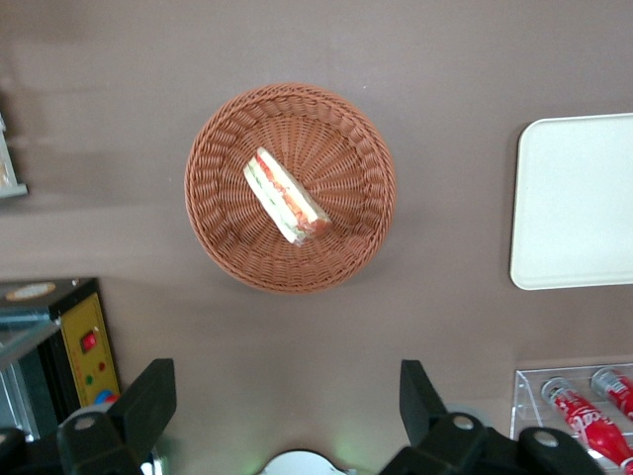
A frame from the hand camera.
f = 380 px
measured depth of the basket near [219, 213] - 0.57m.
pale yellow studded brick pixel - No pale yellow studded brick in this image.
